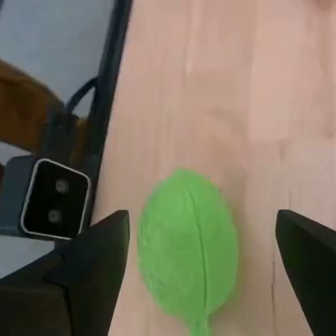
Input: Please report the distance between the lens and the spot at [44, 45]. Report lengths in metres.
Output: 1.801m
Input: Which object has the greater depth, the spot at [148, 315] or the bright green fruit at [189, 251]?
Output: the spot at [148, 315]
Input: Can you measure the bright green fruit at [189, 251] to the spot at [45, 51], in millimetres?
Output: 1933mm
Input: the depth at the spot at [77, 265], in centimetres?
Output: 6.5cm
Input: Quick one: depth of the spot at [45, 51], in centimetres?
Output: 177.6cm
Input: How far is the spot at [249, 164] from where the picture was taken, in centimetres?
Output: 17.0cm
